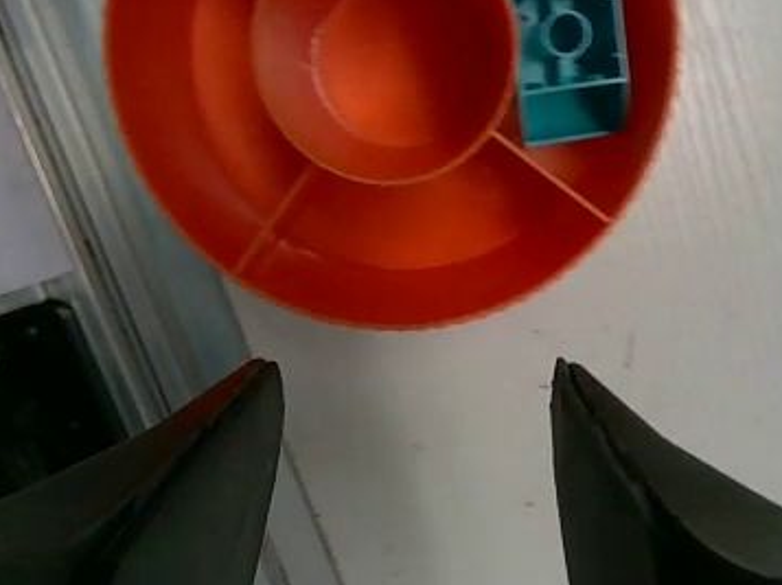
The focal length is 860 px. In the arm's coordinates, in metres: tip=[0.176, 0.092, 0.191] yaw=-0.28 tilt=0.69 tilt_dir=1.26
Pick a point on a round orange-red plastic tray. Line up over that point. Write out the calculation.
Round orange-red plastic tray: pixel (355, 9)
Where the gripper would land: (421, 251)
Gap right in the image ≈ -0.021 m
Gap up in the image ≈ 0.078 m
Image right, in the arm's axes = (cos(yaw), sin(yaw)) = (cos(-0.28), sin(-0.28)) = (0.961, -0.276)
Image up, in the arm's axes = (-sin(yaw), cos(yaw)) = (0.276, 0.961)
Move = gap right × image right + gap up × image up = -0.021 × (0.961, -0.276) + 0.078 × (0.276, 0.961) = (0.001, 0.081) m
Goal = tip + move = (0.176, 0.092) + (0.001, 0.081) = (0.177, 0.173) m
Distance to move = √(0.001² + 0.081²) = 0.081 m
Already lined up (within 0.02 m)? 0.081 ≥ 0.02, so no
